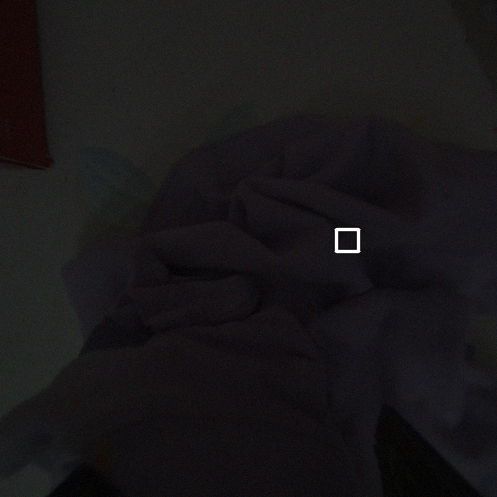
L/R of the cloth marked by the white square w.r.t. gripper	right
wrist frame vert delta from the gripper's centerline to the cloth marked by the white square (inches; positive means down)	-1.7
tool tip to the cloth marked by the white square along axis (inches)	1.8
